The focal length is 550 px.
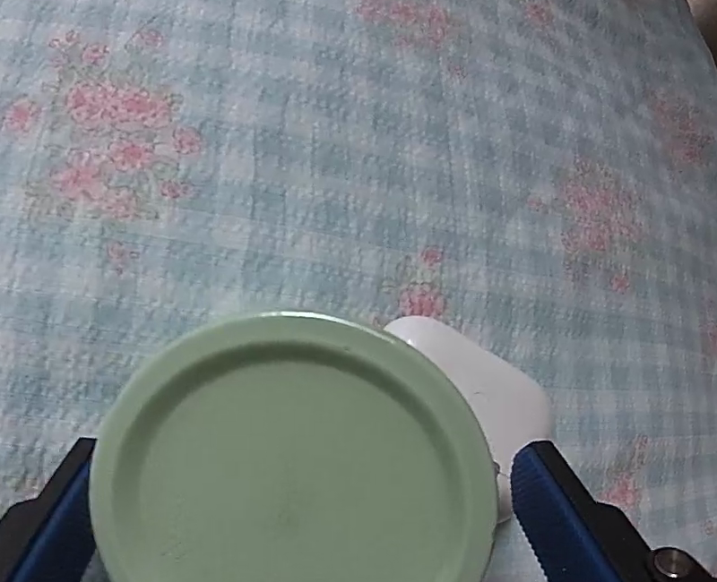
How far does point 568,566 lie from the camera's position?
82 millimetres

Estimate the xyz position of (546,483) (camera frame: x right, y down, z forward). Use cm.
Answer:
(3.6, 3.6, 9.5)

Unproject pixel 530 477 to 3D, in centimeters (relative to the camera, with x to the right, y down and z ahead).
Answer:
(3.5, 3.7, 10.3)

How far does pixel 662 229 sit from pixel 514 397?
4.13 inches

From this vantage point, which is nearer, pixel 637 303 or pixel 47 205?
pixel 47 205

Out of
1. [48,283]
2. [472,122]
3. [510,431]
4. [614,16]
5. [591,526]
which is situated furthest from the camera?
[614,16]

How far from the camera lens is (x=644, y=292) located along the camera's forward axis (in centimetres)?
17.4

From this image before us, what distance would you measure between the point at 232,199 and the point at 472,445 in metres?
0.08

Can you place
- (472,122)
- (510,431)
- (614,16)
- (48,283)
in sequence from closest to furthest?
(48,283), (510,431), (472,122), (614,16)

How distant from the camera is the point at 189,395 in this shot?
83mm

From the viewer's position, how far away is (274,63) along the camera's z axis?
0.14m

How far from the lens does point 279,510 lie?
0.08 m

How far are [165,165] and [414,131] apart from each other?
0.234 feet

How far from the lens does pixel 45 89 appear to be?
0.382ft

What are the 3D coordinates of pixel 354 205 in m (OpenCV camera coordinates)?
(-0.001, -0.022, 0.139)

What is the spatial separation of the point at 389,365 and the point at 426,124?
94 millimetres

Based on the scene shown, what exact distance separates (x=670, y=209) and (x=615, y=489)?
11.4 centimetres

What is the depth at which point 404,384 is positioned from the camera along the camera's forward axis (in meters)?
0.09

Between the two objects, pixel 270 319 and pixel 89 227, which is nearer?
pixel 270 319

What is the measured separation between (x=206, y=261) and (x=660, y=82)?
0.751 ft

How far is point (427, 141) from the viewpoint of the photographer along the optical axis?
0.15m

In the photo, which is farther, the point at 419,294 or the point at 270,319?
the point at 419,294

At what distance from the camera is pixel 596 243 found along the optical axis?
0.557 ft
